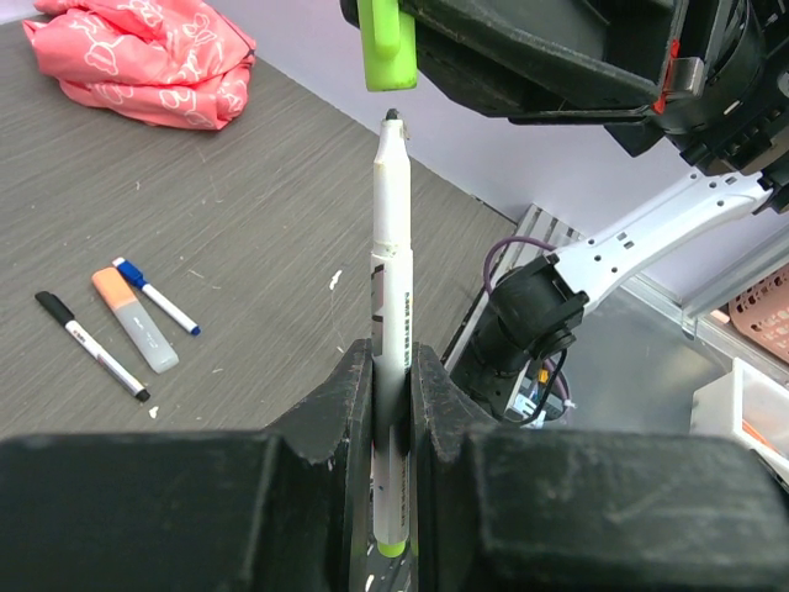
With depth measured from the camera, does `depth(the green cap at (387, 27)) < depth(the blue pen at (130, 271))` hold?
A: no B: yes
B: yes
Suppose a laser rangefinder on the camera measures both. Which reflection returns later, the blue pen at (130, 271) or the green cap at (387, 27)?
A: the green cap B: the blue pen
B: the blue pen
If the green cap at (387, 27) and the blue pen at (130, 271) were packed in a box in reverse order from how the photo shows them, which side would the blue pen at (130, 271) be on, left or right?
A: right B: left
A: right
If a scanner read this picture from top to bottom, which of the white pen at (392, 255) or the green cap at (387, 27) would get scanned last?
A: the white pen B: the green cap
A: the white pen
